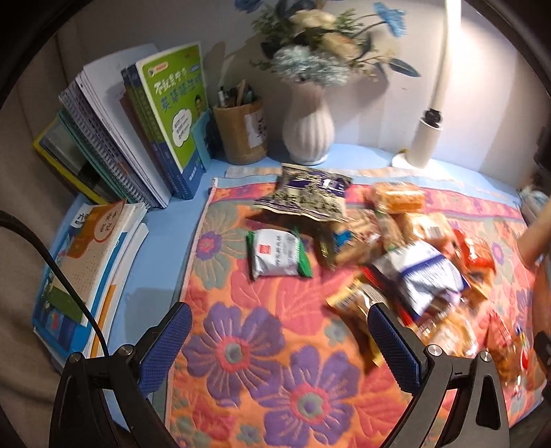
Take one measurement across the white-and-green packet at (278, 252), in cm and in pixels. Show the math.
Real span ≈ 5.6 cm
Endpoints: (278, 229), (280, 276)
Apparent span = √((280 - 278)² + (276 - 229)²) = 47 px
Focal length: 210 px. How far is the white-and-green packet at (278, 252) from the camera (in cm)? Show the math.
Depth = focal length · real span / apparent span = 210 · 5.6 / 47 = 25.0 cm
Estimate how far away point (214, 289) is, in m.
0.240
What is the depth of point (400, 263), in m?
0.185
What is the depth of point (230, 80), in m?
0.316
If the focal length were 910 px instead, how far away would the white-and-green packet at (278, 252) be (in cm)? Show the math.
Depth = focal length · real span / apparent span = 910 · 5.6 / 47 = 108.4 cm
